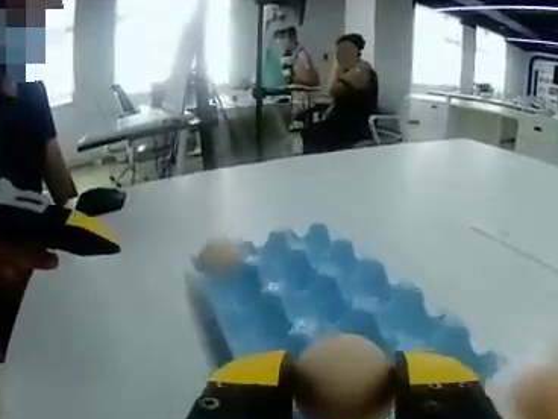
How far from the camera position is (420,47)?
4786 mm

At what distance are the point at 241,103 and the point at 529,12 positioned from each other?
571.9 centimetres

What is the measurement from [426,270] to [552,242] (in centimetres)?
21.8

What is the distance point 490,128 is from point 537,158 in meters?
1.259

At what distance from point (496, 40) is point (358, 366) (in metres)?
7.478

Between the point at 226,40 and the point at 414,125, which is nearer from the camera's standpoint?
the point at 414,125

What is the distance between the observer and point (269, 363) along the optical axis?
0.097 metres

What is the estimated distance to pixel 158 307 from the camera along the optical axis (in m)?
0.278

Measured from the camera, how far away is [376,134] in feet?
6.759

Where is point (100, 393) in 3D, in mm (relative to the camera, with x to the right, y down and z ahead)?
(-141, 133, 182)

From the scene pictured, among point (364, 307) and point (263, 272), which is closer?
point (364, 307)

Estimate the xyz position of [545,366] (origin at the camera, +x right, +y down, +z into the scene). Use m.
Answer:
(0.146, 0.094, 0.118)

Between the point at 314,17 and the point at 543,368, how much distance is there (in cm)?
530.0

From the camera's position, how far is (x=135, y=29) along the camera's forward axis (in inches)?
139.17

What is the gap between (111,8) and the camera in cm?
328.4

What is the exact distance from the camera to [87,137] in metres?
0.605

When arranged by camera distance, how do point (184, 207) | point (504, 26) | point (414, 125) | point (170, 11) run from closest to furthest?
1. point (184, 207)
2. point (414, 125)
3. point (170, 11)
4. point (504, 26)

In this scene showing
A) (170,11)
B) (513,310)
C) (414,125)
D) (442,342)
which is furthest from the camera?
(170,11)

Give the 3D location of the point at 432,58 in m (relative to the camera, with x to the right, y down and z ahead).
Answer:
(2.728, -2.830, 4.913)

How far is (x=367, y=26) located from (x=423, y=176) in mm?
4120

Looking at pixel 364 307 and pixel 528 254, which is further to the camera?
pixel 528 254

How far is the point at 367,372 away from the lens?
0.097 metres

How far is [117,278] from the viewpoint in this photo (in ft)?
1.051
